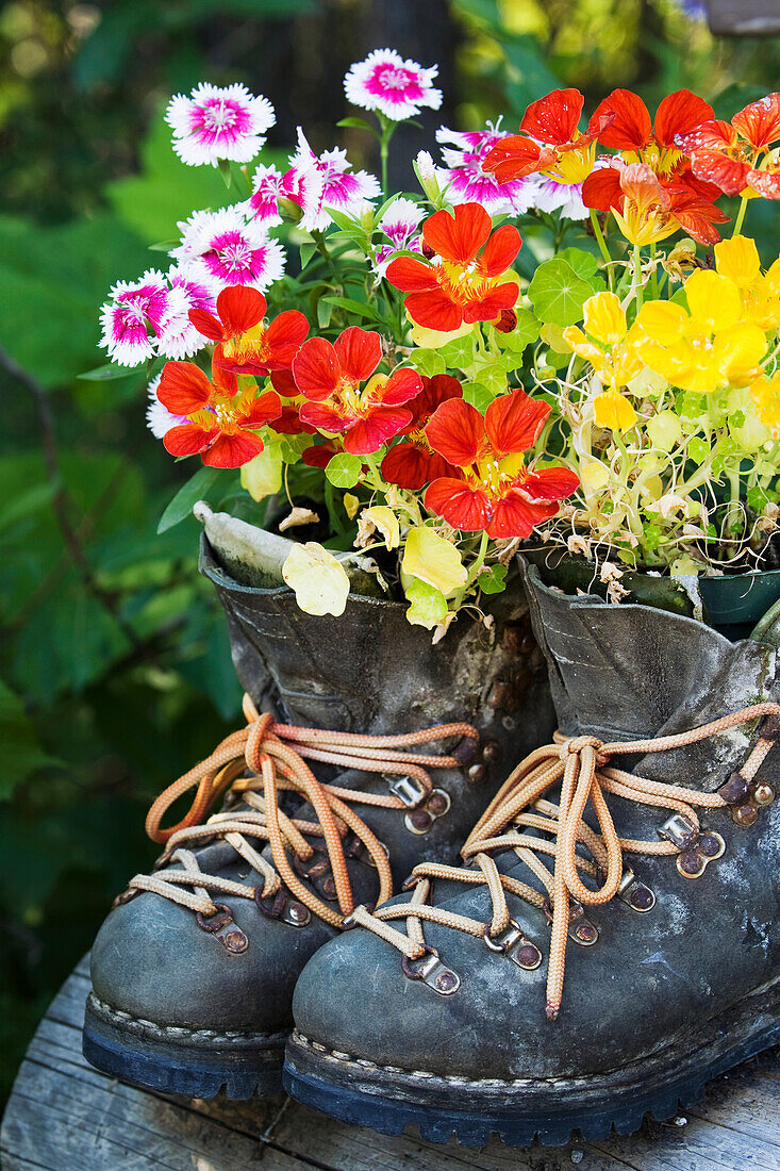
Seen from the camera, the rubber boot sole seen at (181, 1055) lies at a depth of 0.64 metres.
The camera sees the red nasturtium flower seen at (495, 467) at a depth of 0.59 metres.
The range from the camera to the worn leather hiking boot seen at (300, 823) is 0.68 metres.
